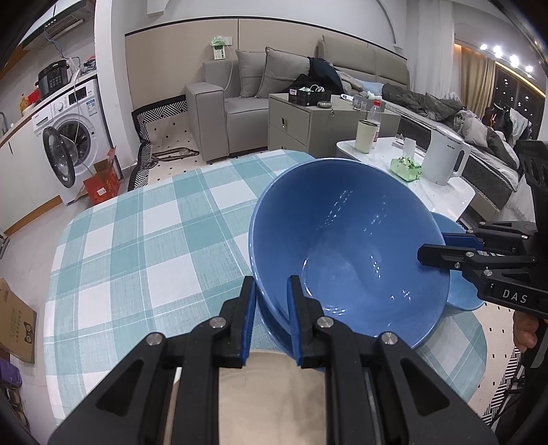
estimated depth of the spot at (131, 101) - 133.2 cm
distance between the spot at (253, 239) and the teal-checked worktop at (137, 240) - 29.6 cm
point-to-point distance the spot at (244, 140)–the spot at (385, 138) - 92.9 cm
